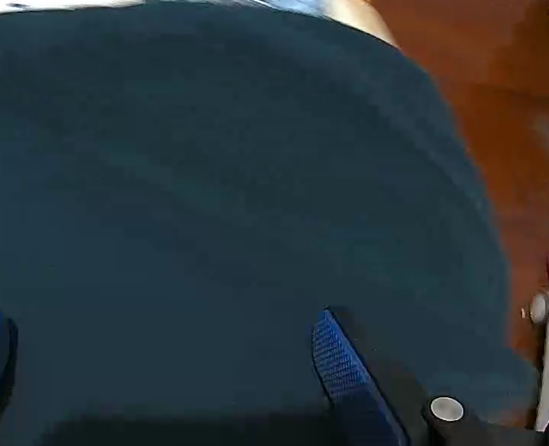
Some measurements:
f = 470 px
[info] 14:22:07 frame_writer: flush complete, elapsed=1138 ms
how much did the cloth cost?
can't tell its price from a photo.

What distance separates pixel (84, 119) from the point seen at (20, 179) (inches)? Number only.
1.1

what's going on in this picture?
a big piece of dark fabric fills most of the view, with a reddish-brown surface on the right and a blue-and-black gripper finger poking in at the bottom.

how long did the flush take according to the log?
1138 ms

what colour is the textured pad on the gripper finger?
blue

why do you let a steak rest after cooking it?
resting helps the meat hold onto its juices when you cut it.

